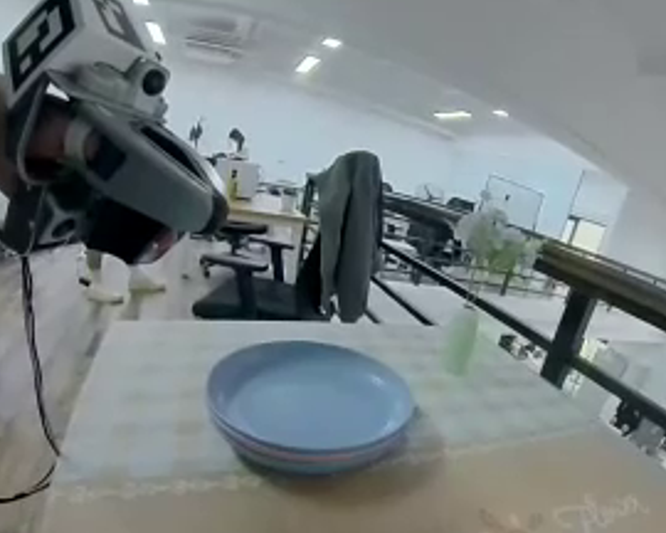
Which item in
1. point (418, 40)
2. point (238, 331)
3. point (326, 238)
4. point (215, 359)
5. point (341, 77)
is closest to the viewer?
point (215, 359)

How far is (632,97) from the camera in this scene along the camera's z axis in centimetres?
345.8

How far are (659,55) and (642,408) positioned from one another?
14.072ft

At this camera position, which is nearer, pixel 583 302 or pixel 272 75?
pixel 583 302

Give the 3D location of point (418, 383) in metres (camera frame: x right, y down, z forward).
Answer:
(0.133, 0.191, 0.588)

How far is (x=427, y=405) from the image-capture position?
1.713ft

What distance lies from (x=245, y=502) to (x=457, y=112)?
19.486ft

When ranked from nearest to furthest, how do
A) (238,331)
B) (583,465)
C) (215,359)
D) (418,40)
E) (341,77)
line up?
(583,465), (215,359), (238,331), (418,40), (341,77)

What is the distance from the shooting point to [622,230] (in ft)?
14.731

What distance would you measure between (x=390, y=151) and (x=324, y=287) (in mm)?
4471

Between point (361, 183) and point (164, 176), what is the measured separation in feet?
4.565

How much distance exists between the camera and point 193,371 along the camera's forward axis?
55.8cm

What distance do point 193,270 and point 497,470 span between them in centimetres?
358.4

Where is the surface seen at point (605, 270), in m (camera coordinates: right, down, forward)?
(0.566, -0.023, 0.663)

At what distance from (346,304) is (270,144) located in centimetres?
442.3

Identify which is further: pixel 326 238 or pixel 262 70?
pixel 262 70

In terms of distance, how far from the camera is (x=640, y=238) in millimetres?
4458

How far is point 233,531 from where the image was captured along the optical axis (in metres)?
0.290

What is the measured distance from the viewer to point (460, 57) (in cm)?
365.6

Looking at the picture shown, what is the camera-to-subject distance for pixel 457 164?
18.630 ft

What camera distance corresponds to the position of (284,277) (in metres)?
2.125

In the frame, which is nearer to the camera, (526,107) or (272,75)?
(526,107)

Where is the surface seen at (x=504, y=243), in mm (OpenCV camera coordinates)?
(276, -50, 586)
